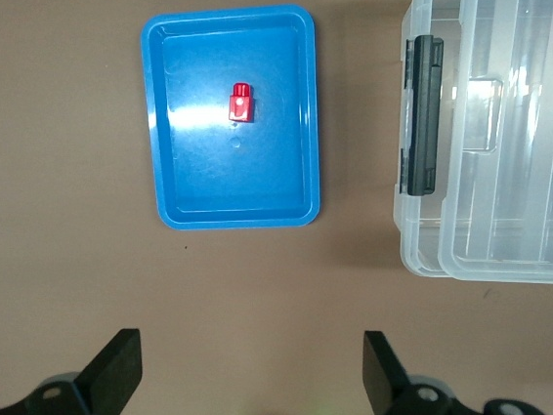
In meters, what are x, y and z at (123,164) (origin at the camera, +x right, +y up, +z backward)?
(-0.258, 0.072, -0.637)

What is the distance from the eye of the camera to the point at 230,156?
2.045 ft

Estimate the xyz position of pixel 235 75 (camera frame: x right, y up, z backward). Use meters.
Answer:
(-0.064, 0.209, -0.600)

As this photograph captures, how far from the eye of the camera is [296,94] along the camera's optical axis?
1.965 ft

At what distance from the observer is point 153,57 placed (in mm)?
585

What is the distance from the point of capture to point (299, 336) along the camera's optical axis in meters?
0.673

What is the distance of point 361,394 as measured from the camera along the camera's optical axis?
2.251ft

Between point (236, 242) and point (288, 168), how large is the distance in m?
0.154

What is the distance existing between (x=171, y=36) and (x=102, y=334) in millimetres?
539

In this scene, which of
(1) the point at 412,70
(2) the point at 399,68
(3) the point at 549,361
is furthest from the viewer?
(3) the point at 549,361

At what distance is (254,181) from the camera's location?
0.628 meters

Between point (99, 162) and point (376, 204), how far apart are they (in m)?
0.471

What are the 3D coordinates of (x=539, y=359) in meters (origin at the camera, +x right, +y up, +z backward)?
(0.459, -0.266, -0.653)

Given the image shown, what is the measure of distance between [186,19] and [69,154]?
299 millimetres

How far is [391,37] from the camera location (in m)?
0.576

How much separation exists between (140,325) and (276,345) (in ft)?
0.829

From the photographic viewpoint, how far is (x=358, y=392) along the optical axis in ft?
2.249

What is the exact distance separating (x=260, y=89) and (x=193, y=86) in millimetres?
107

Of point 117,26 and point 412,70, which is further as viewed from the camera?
point 117,26

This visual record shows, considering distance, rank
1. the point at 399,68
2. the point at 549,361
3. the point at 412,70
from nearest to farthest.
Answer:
the point at 412,70 < the point at 399,68 < the point at 549,361

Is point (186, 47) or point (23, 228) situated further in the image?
point (23, 228)

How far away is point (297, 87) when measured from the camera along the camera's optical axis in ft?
1.957

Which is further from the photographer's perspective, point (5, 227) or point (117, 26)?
point (5, 227)
